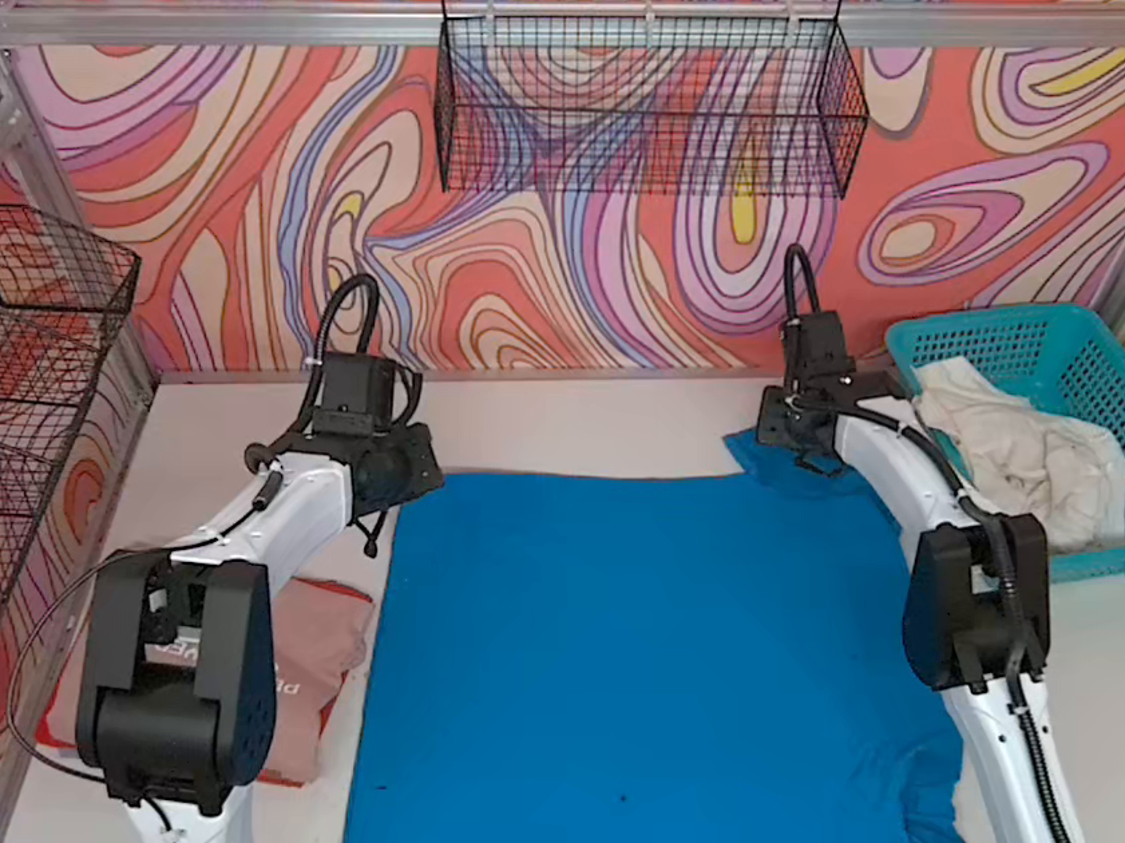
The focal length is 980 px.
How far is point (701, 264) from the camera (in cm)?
117.6
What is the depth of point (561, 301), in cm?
120.8
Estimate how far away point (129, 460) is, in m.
1.188
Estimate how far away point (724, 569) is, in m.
1.063
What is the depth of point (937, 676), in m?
0.748
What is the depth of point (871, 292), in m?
1.206
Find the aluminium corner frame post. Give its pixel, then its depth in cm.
(56, 167), 103.0 cm
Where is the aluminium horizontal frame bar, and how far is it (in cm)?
(436, 24), 89.5 cm
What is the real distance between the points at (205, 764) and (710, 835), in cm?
48.3
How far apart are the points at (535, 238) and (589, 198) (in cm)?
8.0
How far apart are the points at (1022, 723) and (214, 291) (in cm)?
97.4
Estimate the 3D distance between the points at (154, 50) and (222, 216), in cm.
19.0
